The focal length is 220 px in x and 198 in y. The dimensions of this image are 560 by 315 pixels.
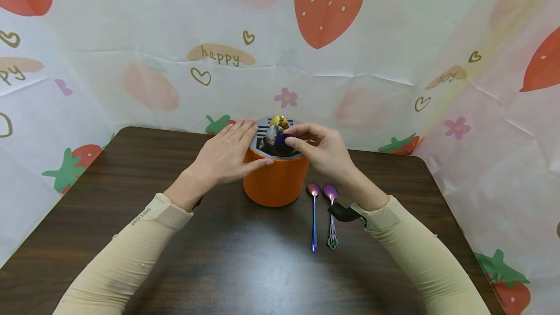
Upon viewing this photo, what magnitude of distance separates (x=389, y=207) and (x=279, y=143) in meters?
0.21

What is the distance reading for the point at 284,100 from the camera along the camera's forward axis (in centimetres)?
65.7

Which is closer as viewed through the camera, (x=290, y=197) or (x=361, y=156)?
(x=290, y=197)

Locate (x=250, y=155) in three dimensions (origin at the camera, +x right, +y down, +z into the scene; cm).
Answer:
(-6.3, -0.4, 44.4)

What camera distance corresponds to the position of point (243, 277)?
0.46 metres

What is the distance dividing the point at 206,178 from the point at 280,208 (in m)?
0.27

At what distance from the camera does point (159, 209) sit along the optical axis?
338 mm

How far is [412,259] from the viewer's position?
33.6 cm

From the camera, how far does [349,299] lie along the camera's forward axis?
0.46 meters

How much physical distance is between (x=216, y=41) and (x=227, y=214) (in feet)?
1.47

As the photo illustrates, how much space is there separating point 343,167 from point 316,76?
0.31 meters

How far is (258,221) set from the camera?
1.827 feet

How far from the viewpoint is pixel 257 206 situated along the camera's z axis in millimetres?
582

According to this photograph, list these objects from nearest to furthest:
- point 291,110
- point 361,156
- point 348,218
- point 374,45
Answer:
point 348,218, point 374,45, point 291,110, point 361,156

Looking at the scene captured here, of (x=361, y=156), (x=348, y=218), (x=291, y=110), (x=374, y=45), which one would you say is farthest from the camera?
(x=361, y=156)

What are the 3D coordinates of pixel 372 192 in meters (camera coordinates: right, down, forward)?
(0.142, 0.063, 0.358)

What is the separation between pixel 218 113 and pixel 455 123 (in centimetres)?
69.6

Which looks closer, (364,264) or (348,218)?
(348,218)

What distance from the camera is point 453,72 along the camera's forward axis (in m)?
0.59

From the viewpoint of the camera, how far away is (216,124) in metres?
0.72

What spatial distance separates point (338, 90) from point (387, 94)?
5.27 inches

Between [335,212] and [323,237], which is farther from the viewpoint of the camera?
[323,237]

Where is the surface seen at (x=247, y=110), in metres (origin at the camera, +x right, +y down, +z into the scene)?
(-0.108, -0.158, 0.679)
